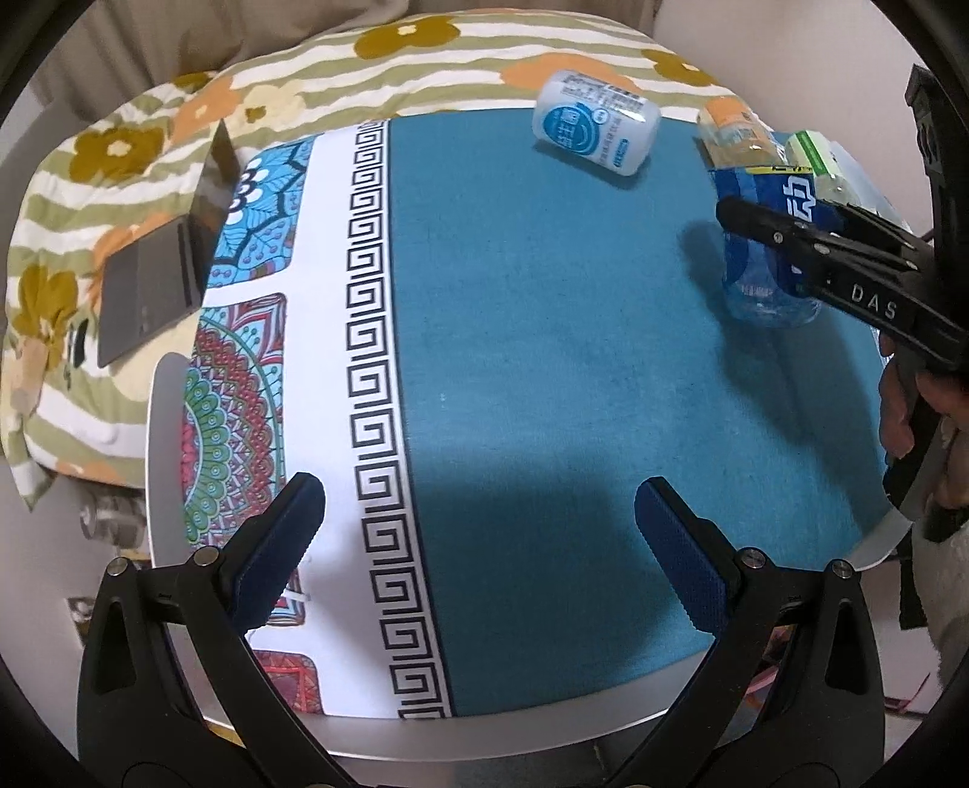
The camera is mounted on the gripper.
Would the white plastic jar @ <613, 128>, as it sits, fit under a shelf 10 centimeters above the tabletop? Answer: Yes
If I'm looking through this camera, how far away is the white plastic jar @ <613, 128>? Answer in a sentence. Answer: Measured from the camera, the white plastic jar @ <613, 128> is 18.3 centimeters away.
